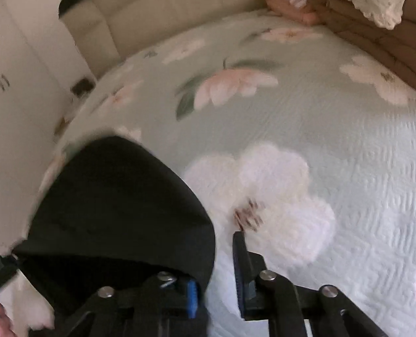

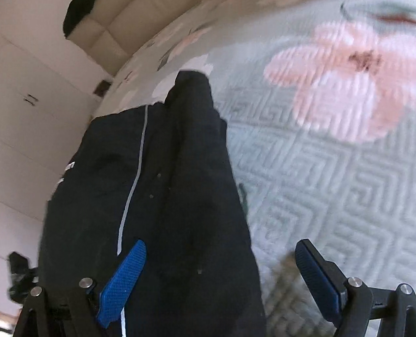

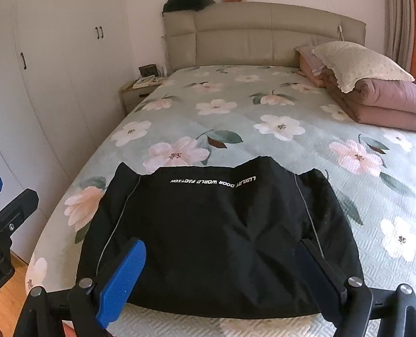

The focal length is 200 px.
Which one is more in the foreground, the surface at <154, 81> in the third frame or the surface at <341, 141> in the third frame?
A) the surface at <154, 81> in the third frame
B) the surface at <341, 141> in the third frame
B
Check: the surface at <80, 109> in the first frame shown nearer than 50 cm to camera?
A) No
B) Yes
A
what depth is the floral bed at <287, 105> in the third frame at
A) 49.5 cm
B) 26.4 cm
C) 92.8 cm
C
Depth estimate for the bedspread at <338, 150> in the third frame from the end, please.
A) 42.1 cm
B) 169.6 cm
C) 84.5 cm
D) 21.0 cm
D
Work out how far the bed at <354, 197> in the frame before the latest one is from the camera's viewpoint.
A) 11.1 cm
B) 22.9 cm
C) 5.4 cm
A
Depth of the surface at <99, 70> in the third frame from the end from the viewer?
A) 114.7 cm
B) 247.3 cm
A
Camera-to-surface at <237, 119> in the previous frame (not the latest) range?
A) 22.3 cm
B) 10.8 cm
A
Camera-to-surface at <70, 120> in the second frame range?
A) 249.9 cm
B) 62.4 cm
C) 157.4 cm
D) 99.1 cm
C
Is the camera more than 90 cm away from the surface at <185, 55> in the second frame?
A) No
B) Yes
A
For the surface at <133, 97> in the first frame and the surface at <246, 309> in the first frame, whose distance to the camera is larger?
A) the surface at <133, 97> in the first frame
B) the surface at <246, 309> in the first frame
A
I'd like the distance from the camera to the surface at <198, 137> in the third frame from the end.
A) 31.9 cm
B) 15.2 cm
A
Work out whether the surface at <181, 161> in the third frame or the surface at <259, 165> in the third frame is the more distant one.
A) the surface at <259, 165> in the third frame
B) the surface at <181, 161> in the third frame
B
